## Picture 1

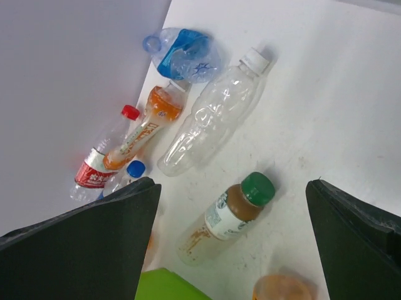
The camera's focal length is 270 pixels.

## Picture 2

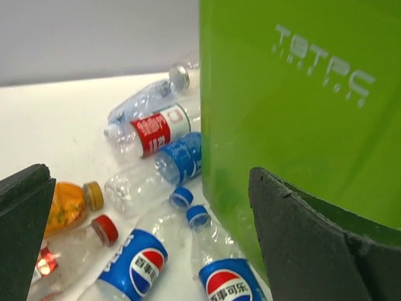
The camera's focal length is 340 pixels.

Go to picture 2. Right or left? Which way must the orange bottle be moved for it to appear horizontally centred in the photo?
right

